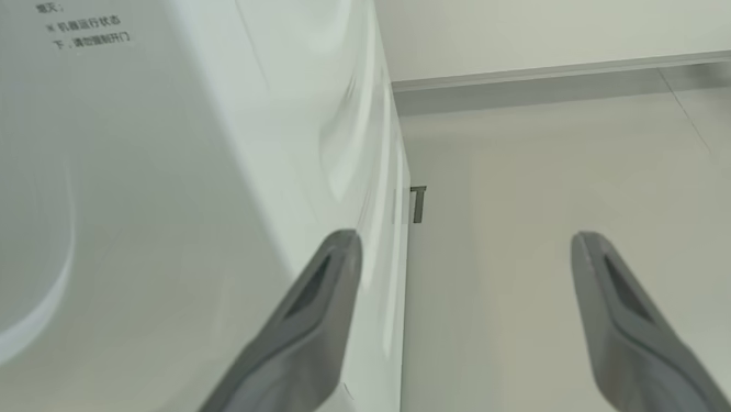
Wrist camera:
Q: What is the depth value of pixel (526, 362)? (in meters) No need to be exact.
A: 0.56 meters
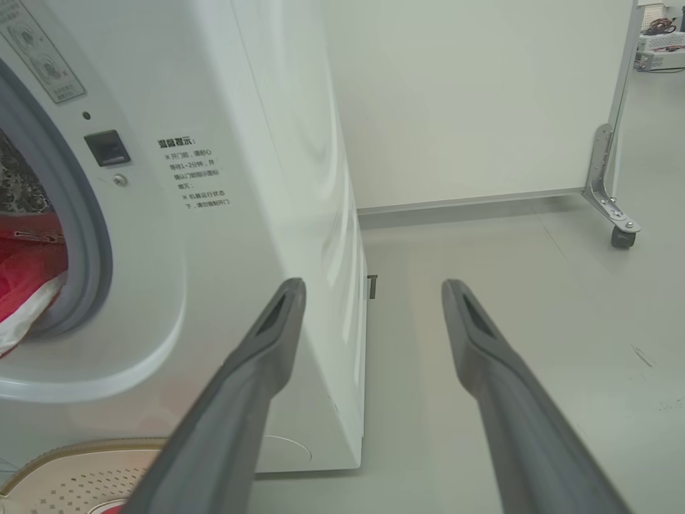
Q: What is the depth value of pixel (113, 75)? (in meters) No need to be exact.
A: 0.20 meters
